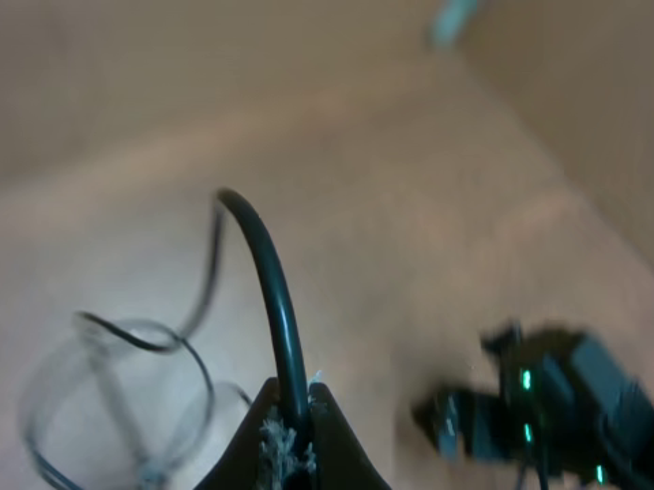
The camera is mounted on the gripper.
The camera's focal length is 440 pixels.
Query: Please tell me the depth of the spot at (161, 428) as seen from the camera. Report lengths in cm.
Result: The depth is 45.2 cm.
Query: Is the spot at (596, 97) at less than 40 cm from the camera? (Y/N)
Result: N
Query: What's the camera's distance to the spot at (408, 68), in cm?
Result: Around 84.9 cm.
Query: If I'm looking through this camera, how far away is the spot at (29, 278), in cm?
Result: Around 46.7 cm.
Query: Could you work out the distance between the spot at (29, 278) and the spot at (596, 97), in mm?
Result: I get 891 mm.
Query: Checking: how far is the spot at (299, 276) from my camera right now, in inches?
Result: Maybe 22.9 in.
